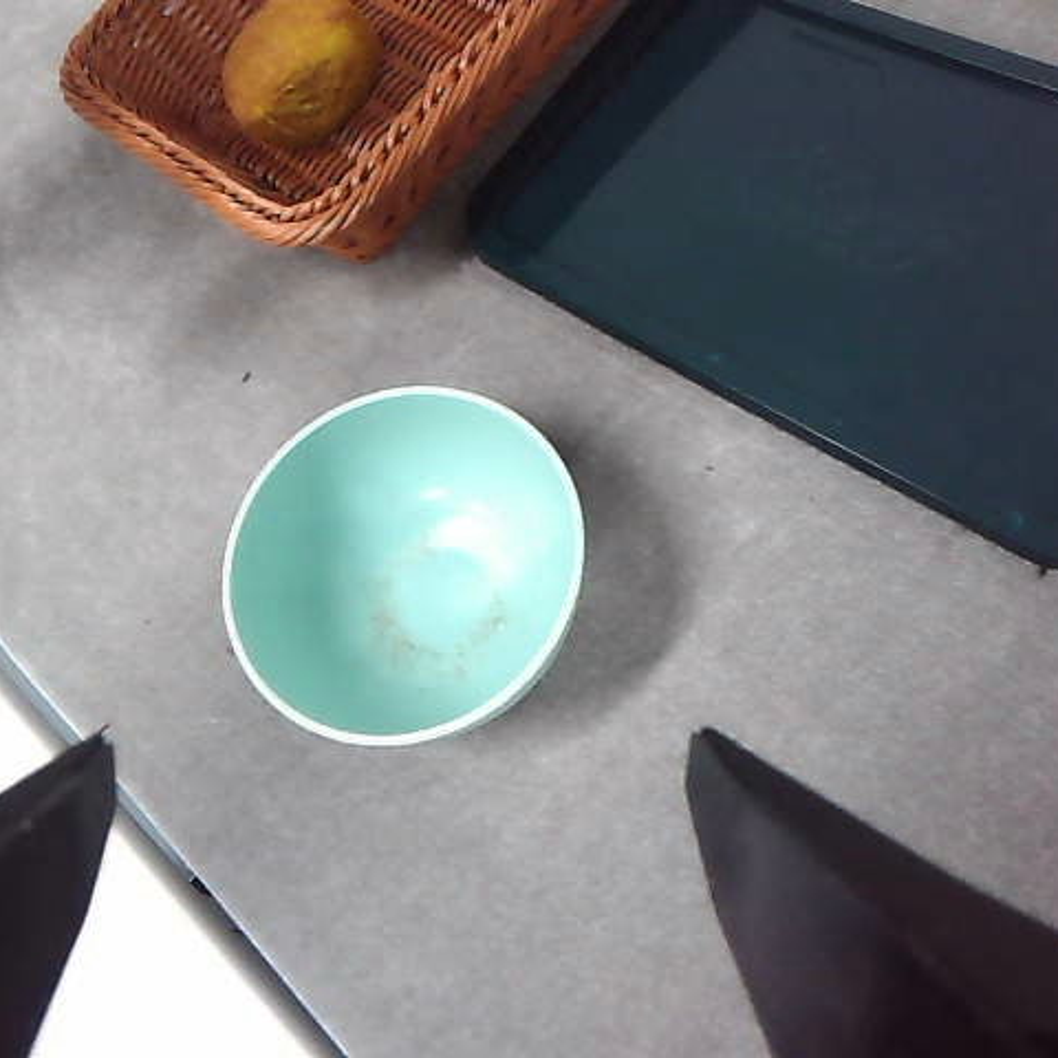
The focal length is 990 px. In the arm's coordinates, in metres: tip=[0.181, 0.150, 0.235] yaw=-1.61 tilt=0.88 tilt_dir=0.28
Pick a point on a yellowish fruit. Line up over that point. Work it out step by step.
Yellowish fruit: pixel (303, 67)
Where the gripper would land: (644, 914)
Error right in the picture ~ -0.093 m
Error up in the picture ~ 0.312 m
Picture right, in the arm's axes = (cos(yaw), sin(yaw)) = (cos(-1.61), sin(-1.61)) = (-0.039, -0.999)
Picture up, in the arm's axes = (-sin(yaw), cos(yaw)) = (0.999, -0.039)
Move = error right * picture right + error up * picture up = -0.093 * (-0.039, -0.999) + 0.312 * (0.999, -0.039) = (0.315, 0.081) m
Target = tip + move = (0.181, 0.150) + (0.315, 0.081) = (0.496, 0.231) m
Length of the move = sqrt(0.315**2 + 0.081**2) = 0.325 m
Already lined up (within 0.02 m)? 0.325 >= 0.02, so no
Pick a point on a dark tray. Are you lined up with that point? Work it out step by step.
Dark tray: pixel (825, 263)
Where the gripper would land: (644, 914)
Error right in the picture ~ 0.087 m
Error up in the picture ~ 0.214 m
Picture right, in the arm's axes = (cos(yaw), sin(yaw)) = (cos(-1.61), sin(-1.61)) = (-0.039, -0.999)
Picture up, in the arm's axes = (-sin(yaw), cos(yaw)) = (0.999, -0.039)
Move = error right * picture right + error up * picture up = 0.087 * (-0.039, -0.999) + 0.214 * (0.999, -0.039) = (0.210, -0.095) m
Target = tip + move = (0.181, 0.150) + (0.210, -0.095) = (0.391, 0.055) m
Length of the move = sqrt(0.210**2 + (-0.095)**2) = 0.230 m
Lined up (within 0.02 m)? 0.230 >= 0.02, so no
